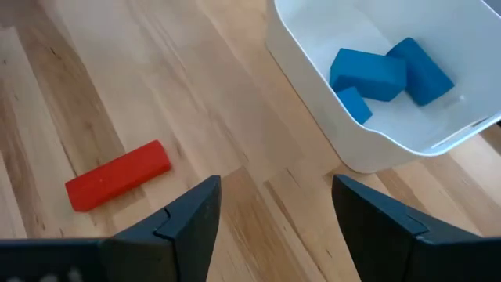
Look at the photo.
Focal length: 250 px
> What's the straight distance from the blue cube @ (x=350, y=97) over to the blue block @ (x=428, y=82)?
A) 2cm
B) 9cm
C) 17cm
D) 4cm
B
> I'd like to know the width of the red bar. Round it.
3cm
> Which lies at a shorter distance from the camera: the red bar or the blue block @ (x=428, y=82)?
A) the red bar
B) the blue block
A
